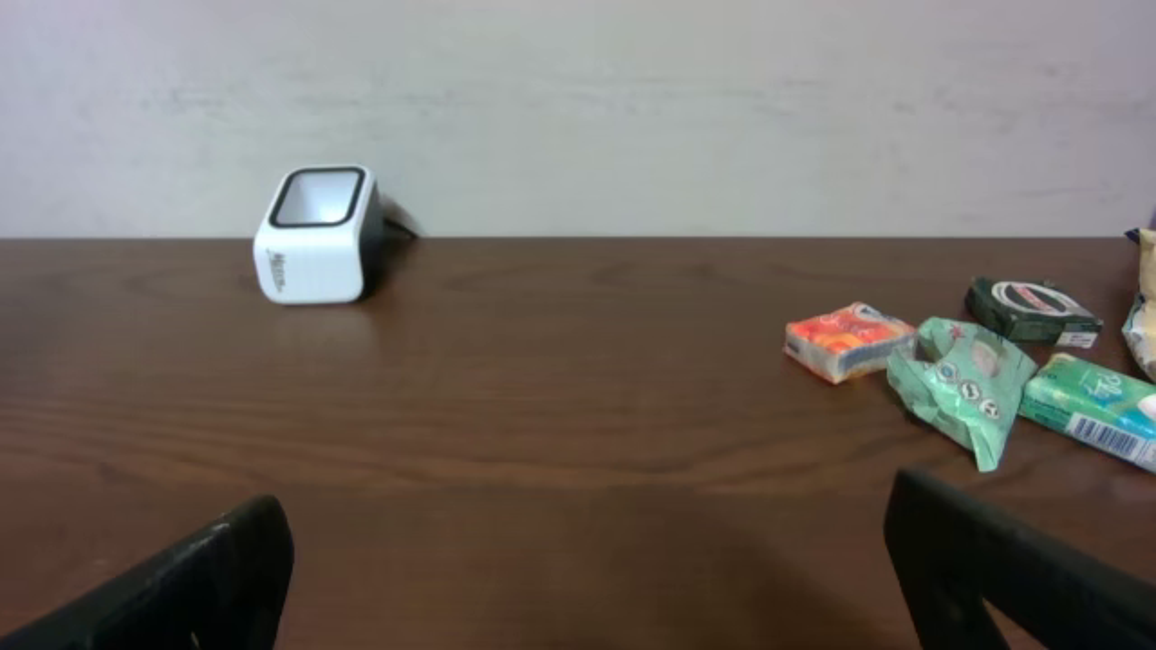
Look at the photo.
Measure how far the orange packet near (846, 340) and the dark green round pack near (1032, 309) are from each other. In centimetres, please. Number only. 16.6
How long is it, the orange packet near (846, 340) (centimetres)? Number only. 7.9
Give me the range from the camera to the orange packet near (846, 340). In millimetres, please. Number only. 391
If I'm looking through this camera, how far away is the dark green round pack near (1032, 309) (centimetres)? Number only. 43.2
